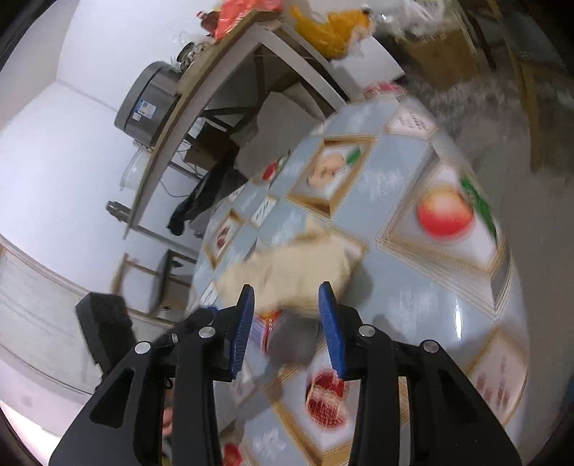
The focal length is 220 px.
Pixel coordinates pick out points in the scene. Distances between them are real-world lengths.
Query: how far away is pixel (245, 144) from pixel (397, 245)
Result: 110.0 centimeters
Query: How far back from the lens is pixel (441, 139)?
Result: 18.2 centimeters
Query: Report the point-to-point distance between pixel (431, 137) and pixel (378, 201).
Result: 10.4 centimeters
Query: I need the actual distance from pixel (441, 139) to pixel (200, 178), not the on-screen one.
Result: 150.0 centimeters
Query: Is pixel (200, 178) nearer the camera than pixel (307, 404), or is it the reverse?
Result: pixel (307, 404)
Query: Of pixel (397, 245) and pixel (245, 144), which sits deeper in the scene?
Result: pixel (245, 144)
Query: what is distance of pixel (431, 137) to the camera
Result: 18.9 centimeters
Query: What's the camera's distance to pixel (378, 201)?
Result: 21.3 centimeters
